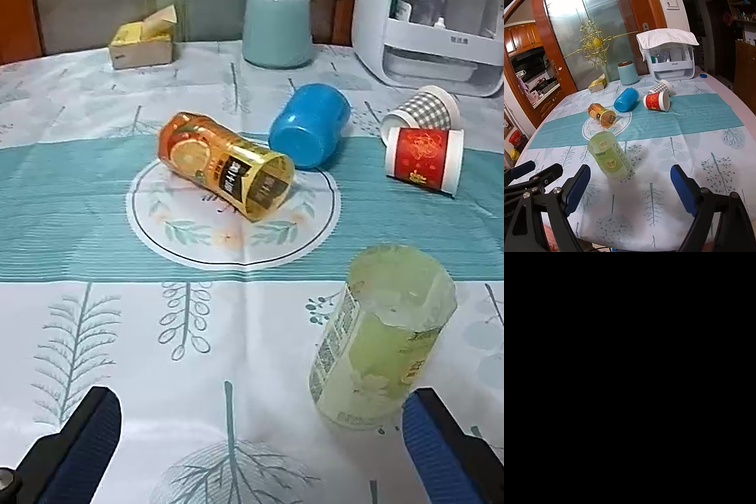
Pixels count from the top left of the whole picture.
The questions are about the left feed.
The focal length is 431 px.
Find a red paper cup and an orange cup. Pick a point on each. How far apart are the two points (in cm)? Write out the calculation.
Red paper cup: pixel (423, 158), depth ≈ 38.3 cm
Orange cup: pixel (224, 164), depth ≈ 34.9 cm
Offset across the image ≈ 18.9 cm
Depth offset = 38.3 − 34.9 = 3.4 cm
Straight-line distance = √(offset across the image² + depth offset²) = √(18.9² + 3.4²) = 19.2 cm
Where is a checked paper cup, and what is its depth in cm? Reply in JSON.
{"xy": [420, 105], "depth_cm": 43.3}
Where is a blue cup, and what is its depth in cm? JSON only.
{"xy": [310, 134], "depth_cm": 39.3}
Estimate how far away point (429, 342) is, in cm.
18.8
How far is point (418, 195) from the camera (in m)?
0.413
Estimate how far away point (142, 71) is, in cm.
60.8
